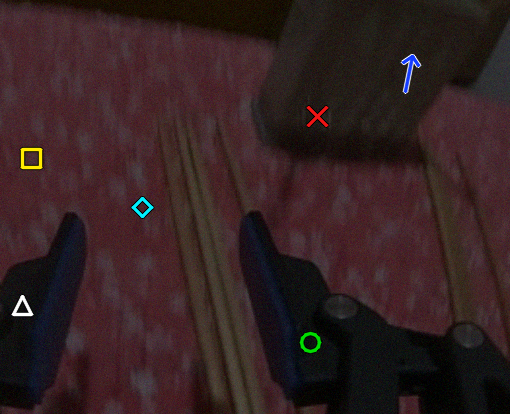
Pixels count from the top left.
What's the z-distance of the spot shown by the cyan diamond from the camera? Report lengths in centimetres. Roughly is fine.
25 centimeters.
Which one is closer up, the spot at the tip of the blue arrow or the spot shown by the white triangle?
The spot shown by the white triangle.
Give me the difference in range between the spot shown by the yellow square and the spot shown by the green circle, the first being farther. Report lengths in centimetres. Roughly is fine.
16 centimeters.
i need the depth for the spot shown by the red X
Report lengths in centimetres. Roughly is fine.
30 centimeters.
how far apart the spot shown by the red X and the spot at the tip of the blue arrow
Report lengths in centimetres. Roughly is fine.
8 centimeters.
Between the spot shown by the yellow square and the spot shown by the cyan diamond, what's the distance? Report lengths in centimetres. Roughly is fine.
7 centimeters.
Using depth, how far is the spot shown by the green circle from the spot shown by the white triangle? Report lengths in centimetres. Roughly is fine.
6 centimeters.
